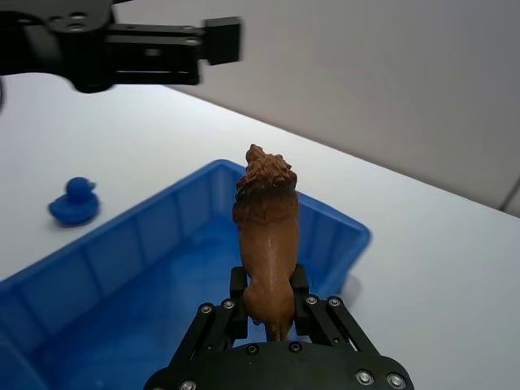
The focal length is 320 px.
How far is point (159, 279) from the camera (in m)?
0.307
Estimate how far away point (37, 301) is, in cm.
23.6
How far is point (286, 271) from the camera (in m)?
0.154
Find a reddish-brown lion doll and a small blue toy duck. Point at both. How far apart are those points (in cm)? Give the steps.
Reddish-brown lion doll: at (267, 220), depth ≈ 16.0 cm
Small blue toy duck: at (75, 202), depth ≈ 35.6 cm
Difference across the image ≈ 20.9 cm
Depth difference = 35.6 - 16.0 = 19.6 cm
Straight-line distance = √(difference across the image² + depth difference²) = √(20.9² + 19.6²) = 28.7 cm
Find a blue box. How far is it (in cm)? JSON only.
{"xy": [341, 223], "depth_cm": 28.5}
